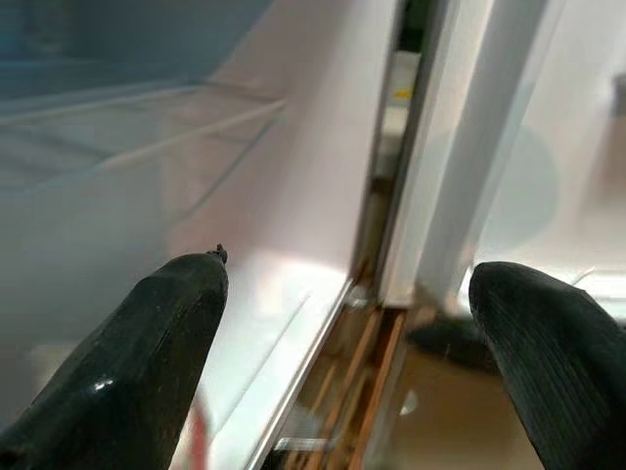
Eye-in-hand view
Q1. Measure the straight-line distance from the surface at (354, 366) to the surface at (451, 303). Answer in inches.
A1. 4.4 inches.

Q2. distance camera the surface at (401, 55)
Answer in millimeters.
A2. 327 millimeters.

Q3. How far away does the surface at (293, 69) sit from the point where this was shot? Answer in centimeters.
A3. 35.2 centimeters.

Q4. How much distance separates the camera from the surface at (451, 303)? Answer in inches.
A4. 14.8 inches.

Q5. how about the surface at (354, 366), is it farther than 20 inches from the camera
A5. No.

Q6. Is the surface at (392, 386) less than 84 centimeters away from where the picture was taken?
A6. Yes.

